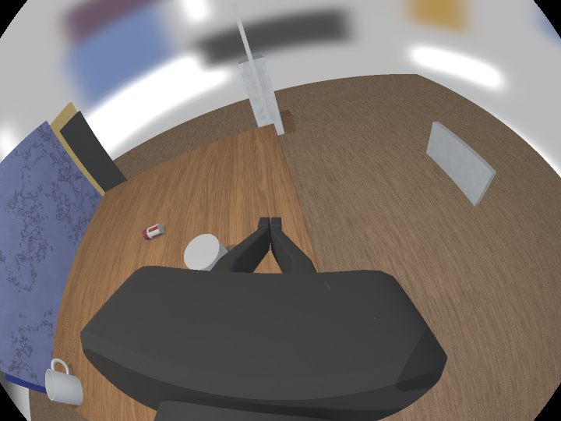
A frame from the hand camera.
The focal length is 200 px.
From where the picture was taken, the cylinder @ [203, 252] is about 27.1 centimeters away.
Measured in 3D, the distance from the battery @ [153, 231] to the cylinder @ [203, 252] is 22.1 centimeters.
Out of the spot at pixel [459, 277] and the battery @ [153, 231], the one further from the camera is the spot at pixel [459, 277].
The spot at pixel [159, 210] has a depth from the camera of 48.1 centimeters.
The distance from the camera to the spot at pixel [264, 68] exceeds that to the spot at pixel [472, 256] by 86.3 centimeters.
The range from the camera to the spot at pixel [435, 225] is 121.5 centimeters.
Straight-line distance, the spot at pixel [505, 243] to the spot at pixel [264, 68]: 281.1 centimeters.
